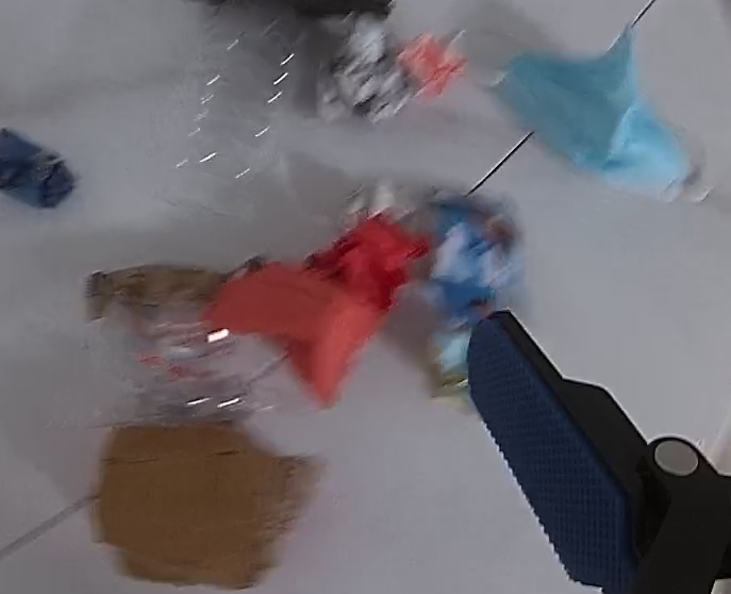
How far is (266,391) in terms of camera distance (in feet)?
1.07

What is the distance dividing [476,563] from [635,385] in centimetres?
14.0

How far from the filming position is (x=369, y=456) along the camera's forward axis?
32.9 cm

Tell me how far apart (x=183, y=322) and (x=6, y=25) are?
25.3 cm

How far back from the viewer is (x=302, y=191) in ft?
1.20

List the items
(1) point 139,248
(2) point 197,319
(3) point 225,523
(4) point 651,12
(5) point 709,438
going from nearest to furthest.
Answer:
(3) point 225,523 < (2) point 197,319 < (1) point 139,248 < (5) point 709,438 < (4) point 651,12

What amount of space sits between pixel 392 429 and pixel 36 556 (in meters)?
0.19

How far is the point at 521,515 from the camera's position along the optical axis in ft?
1.10

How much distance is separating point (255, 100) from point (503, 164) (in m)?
0.16

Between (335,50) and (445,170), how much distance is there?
9.8 cm

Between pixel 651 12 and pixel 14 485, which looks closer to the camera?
pixel 14 485

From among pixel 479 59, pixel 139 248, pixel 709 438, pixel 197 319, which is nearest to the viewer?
pixel 197 319

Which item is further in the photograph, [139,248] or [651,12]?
[651,12]

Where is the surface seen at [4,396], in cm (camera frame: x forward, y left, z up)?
(29.4, 17.7, -5.8)

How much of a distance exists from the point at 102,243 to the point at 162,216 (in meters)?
0.04

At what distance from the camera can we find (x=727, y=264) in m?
0.42

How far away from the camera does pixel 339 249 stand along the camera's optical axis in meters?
0.32

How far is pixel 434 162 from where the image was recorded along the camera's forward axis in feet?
1.29

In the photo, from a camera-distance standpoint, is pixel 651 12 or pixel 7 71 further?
pixel 651 12

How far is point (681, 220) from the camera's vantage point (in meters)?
0.42

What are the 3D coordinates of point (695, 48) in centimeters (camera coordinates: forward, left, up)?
(48.9, -29.8, 18.9)

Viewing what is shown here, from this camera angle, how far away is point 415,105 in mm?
403

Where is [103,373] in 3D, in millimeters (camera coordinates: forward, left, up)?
(311, 129, -42)
